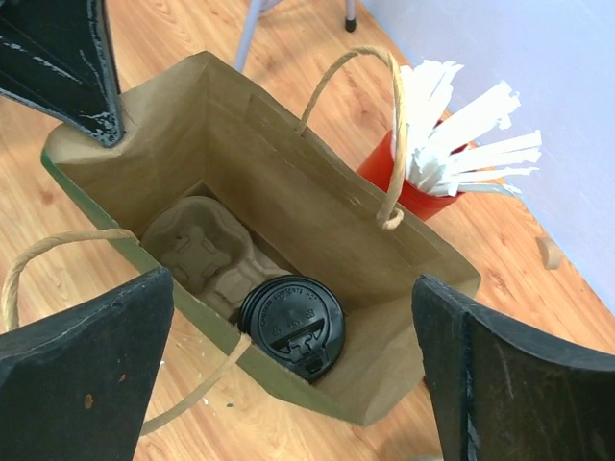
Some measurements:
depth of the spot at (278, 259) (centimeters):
46.5
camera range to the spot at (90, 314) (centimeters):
9.9
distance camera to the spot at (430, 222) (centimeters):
59.9
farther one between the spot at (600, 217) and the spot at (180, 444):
spot at (600, 217)
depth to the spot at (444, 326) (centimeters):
11.1
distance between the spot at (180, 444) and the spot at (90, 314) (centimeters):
36.4
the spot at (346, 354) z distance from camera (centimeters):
34.9
